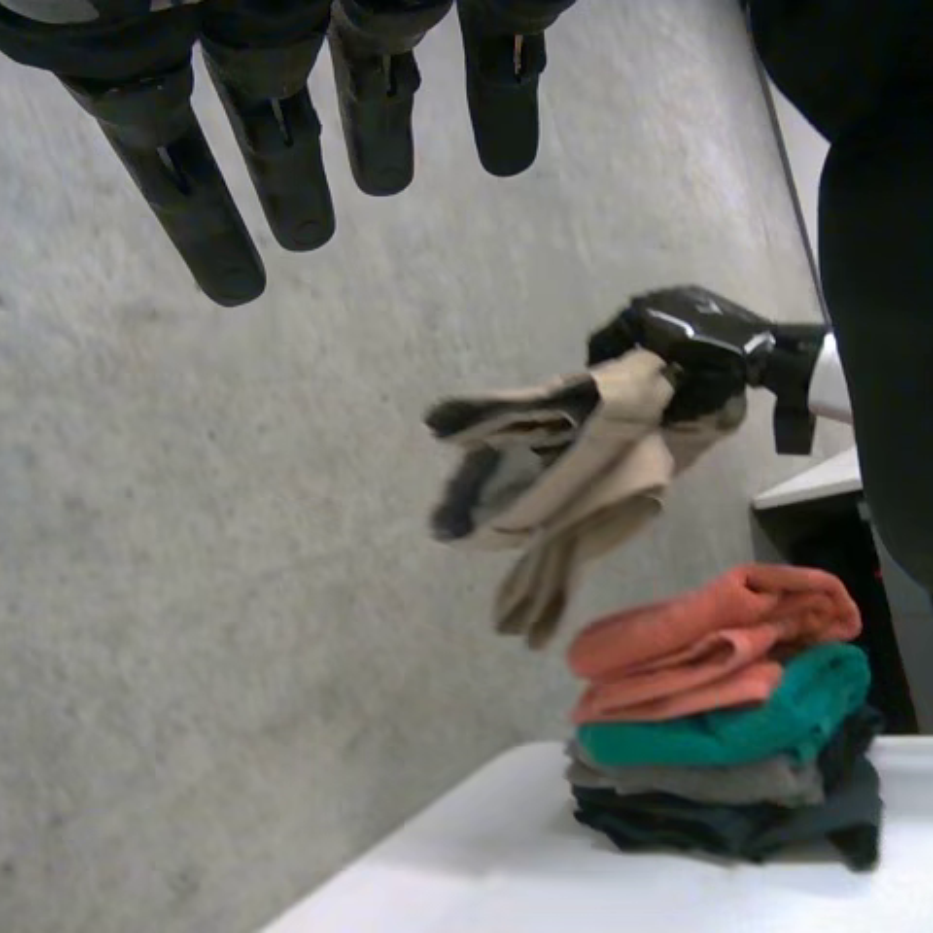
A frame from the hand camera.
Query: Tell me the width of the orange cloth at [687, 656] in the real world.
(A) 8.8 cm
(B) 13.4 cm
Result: (A)
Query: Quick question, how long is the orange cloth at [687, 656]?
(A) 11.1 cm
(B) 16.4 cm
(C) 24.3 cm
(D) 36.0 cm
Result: (C)
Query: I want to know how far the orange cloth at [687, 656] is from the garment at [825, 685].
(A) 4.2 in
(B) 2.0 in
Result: (A)
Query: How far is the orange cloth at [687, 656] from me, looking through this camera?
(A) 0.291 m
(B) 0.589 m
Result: (B)
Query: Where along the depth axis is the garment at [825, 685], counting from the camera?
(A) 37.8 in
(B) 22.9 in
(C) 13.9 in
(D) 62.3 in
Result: (B)
